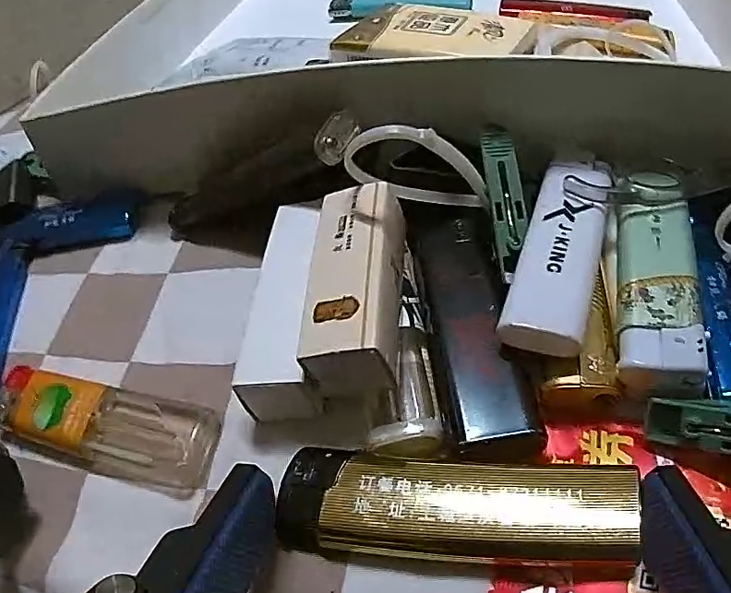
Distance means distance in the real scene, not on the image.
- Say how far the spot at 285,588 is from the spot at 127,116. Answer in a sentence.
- The distance from the spot at 285,588 to the spot at 127,116 is 167 mm.
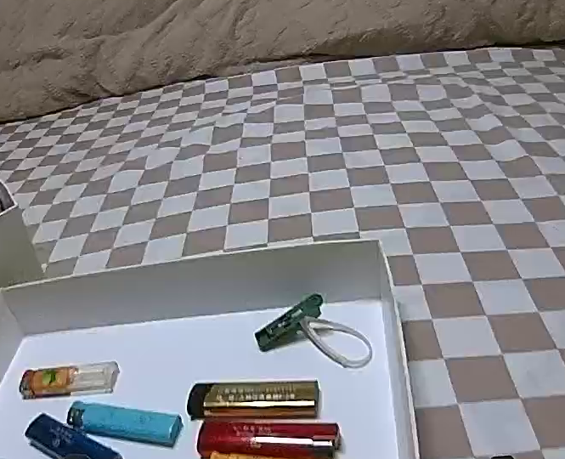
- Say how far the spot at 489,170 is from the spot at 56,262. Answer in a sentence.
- The distance from the spot at 489,170 to the spot at 56,262 is 452 mm.
